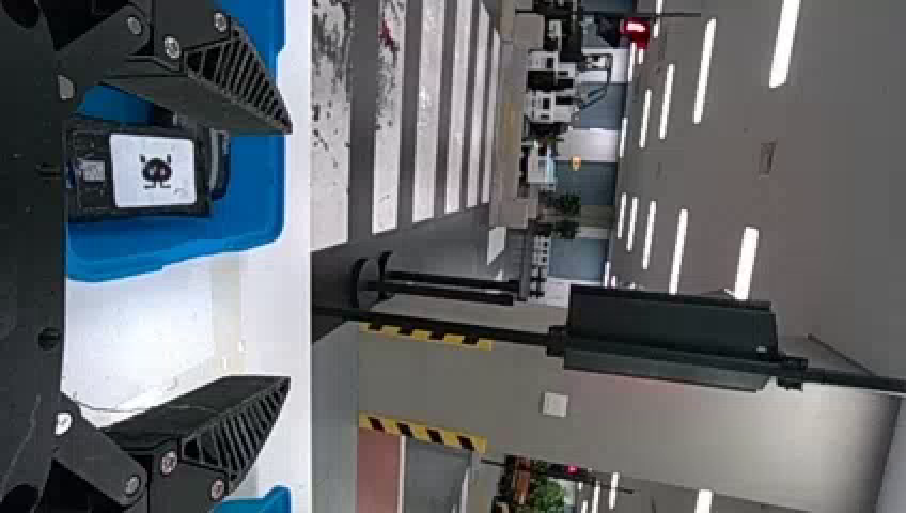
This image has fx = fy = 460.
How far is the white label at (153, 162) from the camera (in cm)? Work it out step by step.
True size ≈ 5.6 cm
Edges: (153, 137), (153, 206)
Size in the image = 206 - 137 = 69 px
Distance = focal length × true size / size in the image = 460 × 5.6 / 69 = 37.3 cm
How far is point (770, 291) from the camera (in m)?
3.491
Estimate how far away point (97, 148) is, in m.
0.341
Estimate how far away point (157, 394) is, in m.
0.457
